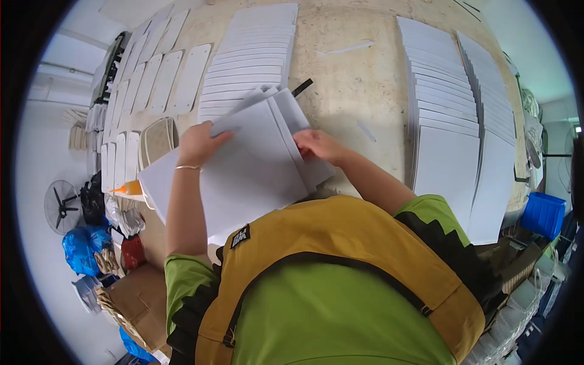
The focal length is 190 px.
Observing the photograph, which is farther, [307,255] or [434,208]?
[434,208]

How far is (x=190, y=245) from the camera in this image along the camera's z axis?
0.981ft

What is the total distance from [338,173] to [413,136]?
0.831ft

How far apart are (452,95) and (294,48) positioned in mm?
533

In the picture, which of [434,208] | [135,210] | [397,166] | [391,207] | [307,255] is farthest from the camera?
[135,210]

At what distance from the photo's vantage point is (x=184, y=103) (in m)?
0.554

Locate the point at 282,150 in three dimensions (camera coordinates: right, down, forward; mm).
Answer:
(-43, -70, 450)

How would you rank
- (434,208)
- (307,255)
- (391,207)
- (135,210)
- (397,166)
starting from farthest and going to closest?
(135,210)
(397,166)
(391,207)
(434,208)
(307,255)

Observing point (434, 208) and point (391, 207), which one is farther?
point (391, 207)

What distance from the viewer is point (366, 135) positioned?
0.493 metres

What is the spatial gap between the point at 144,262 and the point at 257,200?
2.106m

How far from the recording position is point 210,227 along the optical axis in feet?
1.600

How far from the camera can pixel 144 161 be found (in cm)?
52.1

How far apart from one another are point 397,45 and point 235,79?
1.786 ft

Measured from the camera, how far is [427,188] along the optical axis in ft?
1.438

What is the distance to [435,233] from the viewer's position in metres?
0.189

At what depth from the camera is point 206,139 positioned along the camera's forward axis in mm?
359

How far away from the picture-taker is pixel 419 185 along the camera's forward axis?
0.451 meters

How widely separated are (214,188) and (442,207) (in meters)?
0.520

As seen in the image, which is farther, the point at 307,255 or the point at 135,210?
the point at 135,210

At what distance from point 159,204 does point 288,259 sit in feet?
1.405

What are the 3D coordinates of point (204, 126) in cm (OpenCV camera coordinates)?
(-20.5, -11.1, 35.0)

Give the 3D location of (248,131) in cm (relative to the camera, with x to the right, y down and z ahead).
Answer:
(-12.8, -11.5, 43.1)
